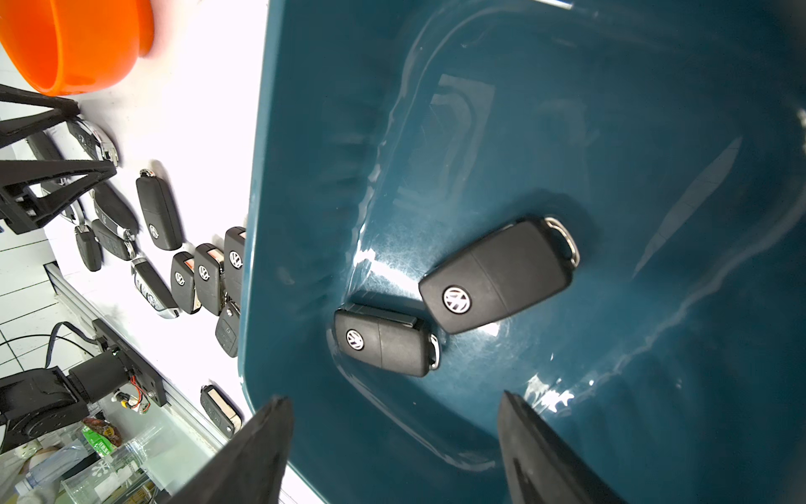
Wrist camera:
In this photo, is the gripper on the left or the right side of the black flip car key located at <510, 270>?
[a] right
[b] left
b
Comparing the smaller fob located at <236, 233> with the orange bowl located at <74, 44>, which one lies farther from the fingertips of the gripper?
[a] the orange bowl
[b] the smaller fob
a
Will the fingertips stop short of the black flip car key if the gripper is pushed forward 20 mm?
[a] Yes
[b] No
a
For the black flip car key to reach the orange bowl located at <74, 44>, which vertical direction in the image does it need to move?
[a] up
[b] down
a
